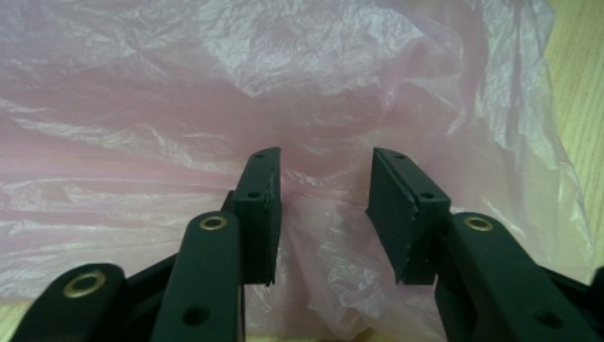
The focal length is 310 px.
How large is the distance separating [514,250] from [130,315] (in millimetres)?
79

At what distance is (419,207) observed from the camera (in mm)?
78

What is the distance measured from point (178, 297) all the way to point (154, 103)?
0.373 feet

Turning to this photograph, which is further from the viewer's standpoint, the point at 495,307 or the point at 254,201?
the point at 254,201

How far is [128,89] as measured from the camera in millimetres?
145

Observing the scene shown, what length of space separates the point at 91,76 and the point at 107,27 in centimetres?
3.2

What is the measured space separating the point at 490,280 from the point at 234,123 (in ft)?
0.378

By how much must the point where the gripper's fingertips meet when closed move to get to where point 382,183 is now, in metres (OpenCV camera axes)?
(0.016, 0.002, -0.011)

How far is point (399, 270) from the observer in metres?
0.087

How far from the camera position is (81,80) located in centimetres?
14.7

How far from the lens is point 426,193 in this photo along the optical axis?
0.267 feet

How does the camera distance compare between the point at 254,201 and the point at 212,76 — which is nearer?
the point at 254,201

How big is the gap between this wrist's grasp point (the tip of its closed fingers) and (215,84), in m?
0.072

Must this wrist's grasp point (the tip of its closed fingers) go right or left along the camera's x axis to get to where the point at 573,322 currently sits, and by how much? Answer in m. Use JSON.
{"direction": "right", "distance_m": 0.032}

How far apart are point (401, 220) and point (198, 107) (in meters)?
0.103

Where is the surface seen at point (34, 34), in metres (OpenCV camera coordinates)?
(-0.137, -0.070, 0.157)

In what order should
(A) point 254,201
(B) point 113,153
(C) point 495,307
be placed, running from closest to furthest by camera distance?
(C) point 495,307 < (A) point 254,201 < (B) point 113,153

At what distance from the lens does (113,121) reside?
140 mm

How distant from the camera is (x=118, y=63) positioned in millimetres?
148

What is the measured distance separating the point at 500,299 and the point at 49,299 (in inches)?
3.01

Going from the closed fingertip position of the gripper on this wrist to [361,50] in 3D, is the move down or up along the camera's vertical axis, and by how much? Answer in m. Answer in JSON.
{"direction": "up", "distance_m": 0.061}

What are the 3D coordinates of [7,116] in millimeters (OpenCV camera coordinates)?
(-131, -24, 136)

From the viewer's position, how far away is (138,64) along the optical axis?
0.148m

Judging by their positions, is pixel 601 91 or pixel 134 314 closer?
pixel 134 314

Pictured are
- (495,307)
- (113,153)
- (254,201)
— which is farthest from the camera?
(113,153)

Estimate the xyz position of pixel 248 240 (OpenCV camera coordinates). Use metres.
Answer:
(-0.014, 0.018, 0.082)

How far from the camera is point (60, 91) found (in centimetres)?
14.5
